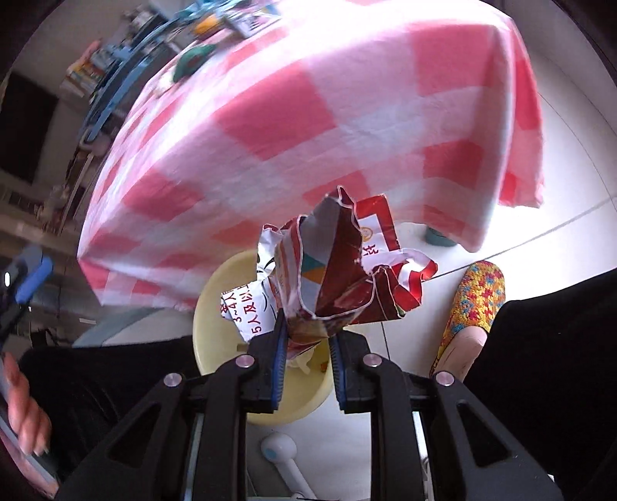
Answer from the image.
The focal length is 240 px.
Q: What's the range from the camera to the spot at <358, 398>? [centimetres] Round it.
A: 6
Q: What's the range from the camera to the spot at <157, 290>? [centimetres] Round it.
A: 35
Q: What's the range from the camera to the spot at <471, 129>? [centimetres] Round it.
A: 12
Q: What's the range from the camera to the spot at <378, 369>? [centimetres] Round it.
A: 7
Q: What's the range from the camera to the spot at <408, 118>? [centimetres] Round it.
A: 12
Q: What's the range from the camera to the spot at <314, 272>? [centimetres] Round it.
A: 8
